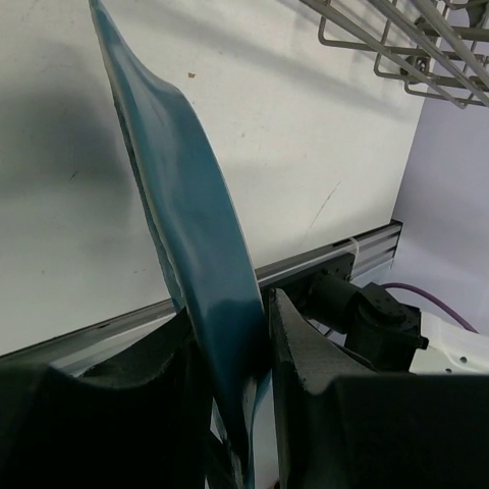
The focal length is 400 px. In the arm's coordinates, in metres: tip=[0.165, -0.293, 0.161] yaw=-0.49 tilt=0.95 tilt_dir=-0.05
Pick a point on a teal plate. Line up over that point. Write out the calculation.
Teal plate: pixel (181, 204)
Going straight down, the gripper lands at: (51, 194)
Offset right in the image ~ -0.025 m (measured in the arm's xy plane; from this camera angle, the point appears right of the landing spot)
Offset up in the image ~ 0.045 m (measured in the arm's xy plane; from this camera angle, the point appears below the landing spot)
Image right, in the arm's axes = (cos(yaw), sin(yaw)) = (cos(-0.49), sin(-0.49)) = (0.882, -0.471)
Image up, in the arm's axes = (-sin(yaw), cos(yaw)) = (0.471, 0.882)
Move = offset right * image right + offset up * image up = -0.025 * (0.882, -0.471) + 0.045 * (0.471, 0.882) = (-0.001, 0.051) m
Target = tip + move = (0.165, -0.293) + (-0.001, 0.051) = (0.164, -0.242) m
Length of the move = sqrt((-0.001)**2 + 0.051**2) = 0.051 m
Lined up before the move (within 0.02 m)? 0.051 >= 0.02, so no
